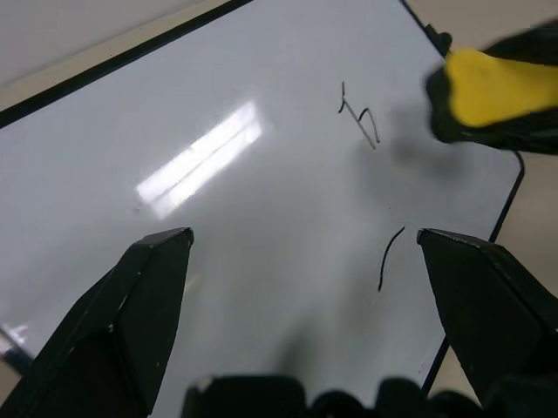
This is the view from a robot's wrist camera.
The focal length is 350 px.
Depth to the spot at pixel (137, 283), please. Tell me briefly. It's roughly 6.7 cm from the lens.
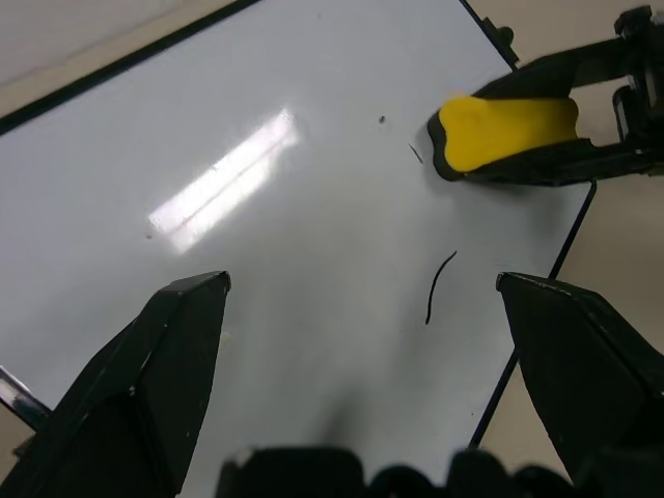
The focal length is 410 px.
Depth to the thin curved black marker stroke located at (435, 279), please. Tell me briefly. It's roughly 17.6 cm from the lens.
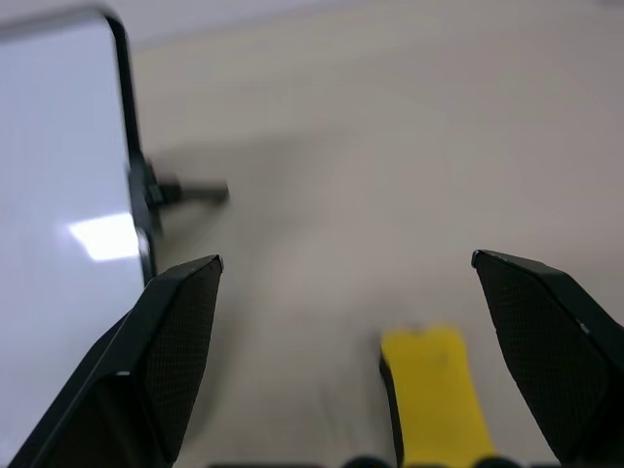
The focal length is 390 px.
Depth to the eraser located at (436, 391), please. Tell me briefly. It's roughly 16.8 cm from the lens.
